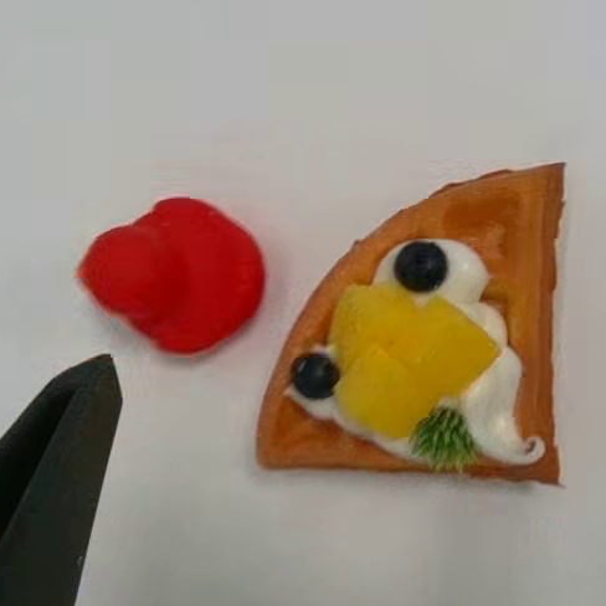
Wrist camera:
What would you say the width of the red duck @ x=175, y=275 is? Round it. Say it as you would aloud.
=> five centimetres
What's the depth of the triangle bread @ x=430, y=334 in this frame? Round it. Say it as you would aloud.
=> nineteen centimetres
